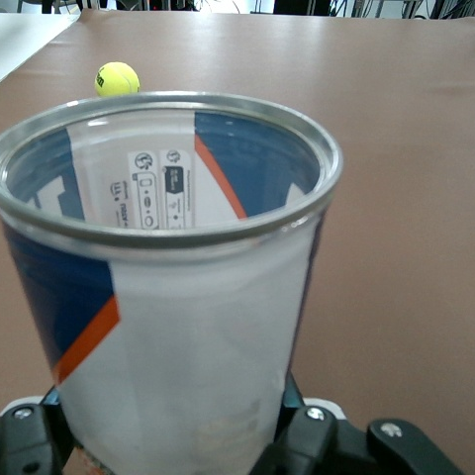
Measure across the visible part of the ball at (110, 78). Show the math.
Actual size ≈ 5.9 cm
Opposite edges: (95, 81), (137, 75)
Size in pixels = √((137 - 95)² + (81 - 75)²) = 42 px
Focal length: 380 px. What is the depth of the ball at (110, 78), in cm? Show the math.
Depth = focal length × actual size / size in pixels = 380 × 5.9 / 42 = 53.4 cm
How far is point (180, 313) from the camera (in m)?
0.081
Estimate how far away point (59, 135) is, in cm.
12.0
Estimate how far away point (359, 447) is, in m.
0.104
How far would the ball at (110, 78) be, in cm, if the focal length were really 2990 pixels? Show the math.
Depth = focal length × actual size / size in pixels = 2990 × 5.9 / 42 = 420.0 cm
